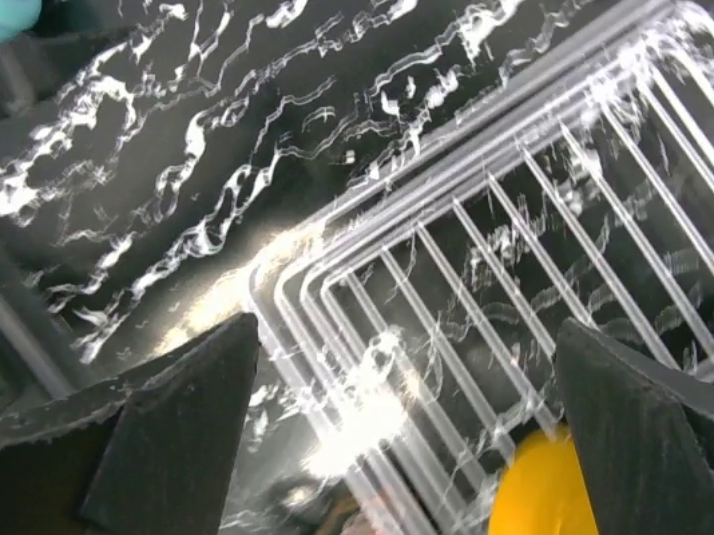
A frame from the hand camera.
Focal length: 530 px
Quick check: is the yellow plate located at x=543, y=534 left or right of the hand in the frame?
Answer: right
From the dish rack located at x=638, y=190, is the gripper toward the right or left edge of the image?
Answer: left
Going by the picture alone, is the dish rack located at x=638, y=190 up or down from the yellow plate located at x=543, y=534? One word.
Answer: up
Does 50 cm of forward motion overshoot the dish rack located at x=638, y=190, in terms of where the gripper's fingertips end up? Return a boolean.
Answer: true
